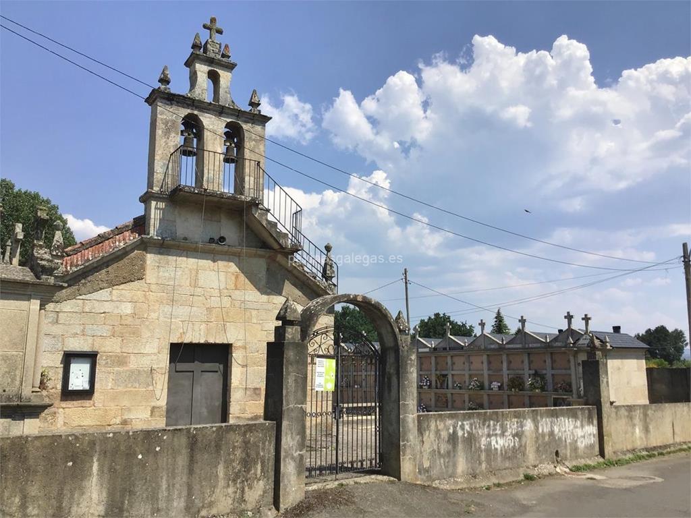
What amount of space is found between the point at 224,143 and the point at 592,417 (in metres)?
11.4

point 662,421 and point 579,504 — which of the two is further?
point 662,421

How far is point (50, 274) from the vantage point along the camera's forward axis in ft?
23.1

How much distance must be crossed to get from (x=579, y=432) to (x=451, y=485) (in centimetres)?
474

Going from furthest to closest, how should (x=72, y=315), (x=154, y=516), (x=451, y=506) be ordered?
(x=72, y=315) → (x=451, y=506) → (x=154, y=516)

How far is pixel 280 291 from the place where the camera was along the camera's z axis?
1223 centimetres

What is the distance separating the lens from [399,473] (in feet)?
28.1

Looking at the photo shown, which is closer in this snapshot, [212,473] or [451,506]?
[212,473]

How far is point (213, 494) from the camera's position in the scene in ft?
20.8

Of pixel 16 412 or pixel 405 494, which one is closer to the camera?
pixel 16 412

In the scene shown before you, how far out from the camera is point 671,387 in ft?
64.0

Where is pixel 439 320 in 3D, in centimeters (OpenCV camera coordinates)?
(1285, 833, 6919)

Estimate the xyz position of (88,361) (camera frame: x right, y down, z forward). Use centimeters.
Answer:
(-498, 198, 984)

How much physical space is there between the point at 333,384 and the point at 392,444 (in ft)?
4.85

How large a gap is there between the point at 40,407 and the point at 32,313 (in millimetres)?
1217

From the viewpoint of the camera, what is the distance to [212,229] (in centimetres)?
1158

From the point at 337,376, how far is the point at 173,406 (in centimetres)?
421

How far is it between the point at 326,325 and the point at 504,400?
974cm

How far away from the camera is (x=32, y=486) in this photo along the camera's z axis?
199 inches

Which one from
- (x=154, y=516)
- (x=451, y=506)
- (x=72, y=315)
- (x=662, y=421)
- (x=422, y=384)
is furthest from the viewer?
(x=422, y=384)

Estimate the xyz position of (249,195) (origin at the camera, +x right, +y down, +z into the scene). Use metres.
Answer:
(-2.31, -1.53, 12.18)

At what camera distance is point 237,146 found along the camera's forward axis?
12.6 meters

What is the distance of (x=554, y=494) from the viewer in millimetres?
9422
